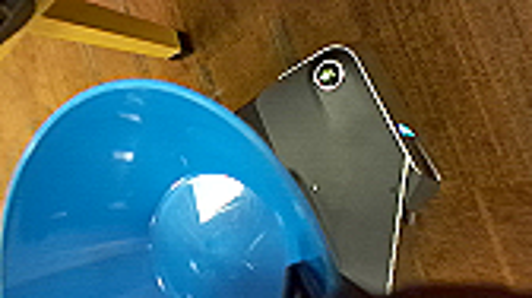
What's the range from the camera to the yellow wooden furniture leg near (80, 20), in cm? 69.3 centimeters
